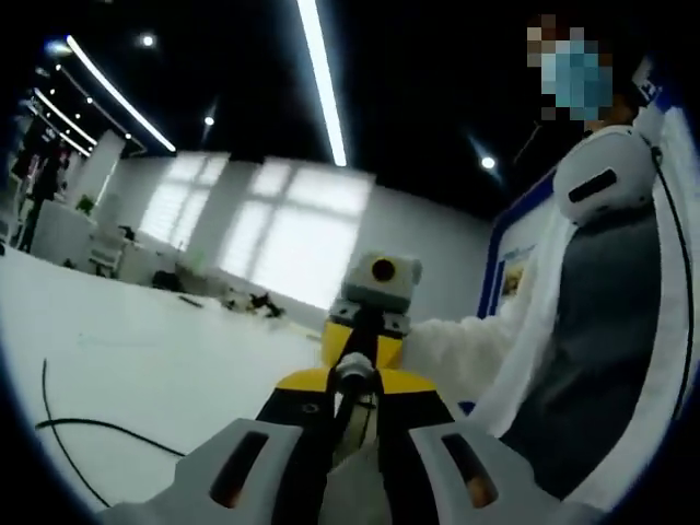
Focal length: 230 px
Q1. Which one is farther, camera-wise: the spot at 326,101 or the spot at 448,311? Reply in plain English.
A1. The spot at 448,311.

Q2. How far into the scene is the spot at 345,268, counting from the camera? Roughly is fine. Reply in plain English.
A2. Approximately 2.4 metres.

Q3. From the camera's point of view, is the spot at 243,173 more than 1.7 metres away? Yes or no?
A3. Yes.

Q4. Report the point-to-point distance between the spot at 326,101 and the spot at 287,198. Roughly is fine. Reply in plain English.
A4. Approximately 1.3 metres.

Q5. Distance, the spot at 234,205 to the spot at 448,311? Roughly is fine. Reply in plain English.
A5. roughly 2.8 metres

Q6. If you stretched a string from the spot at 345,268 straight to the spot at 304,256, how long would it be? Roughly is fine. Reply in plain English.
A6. Just about 0.5 metres.

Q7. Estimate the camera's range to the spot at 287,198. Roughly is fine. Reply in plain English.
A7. 2.6 metres.

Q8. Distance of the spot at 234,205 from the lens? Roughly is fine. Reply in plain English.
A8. That's 2.6 metres.

